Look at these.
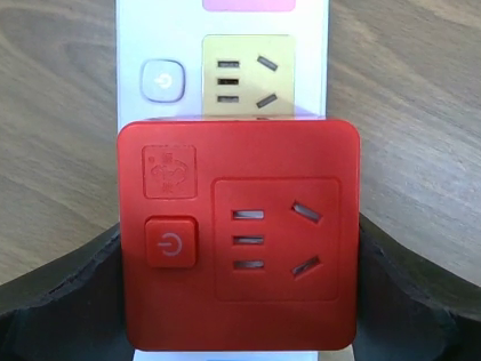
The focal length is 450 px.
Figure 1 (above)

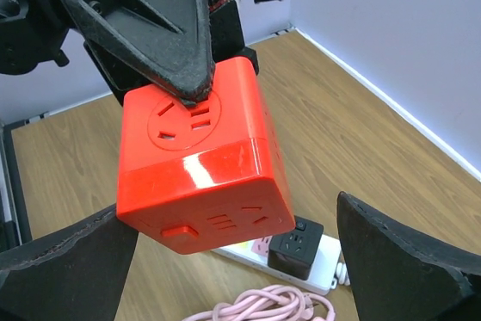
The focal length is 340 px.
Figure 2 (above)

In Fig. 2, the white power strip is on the right.
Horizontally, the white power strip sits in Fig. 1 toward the left.
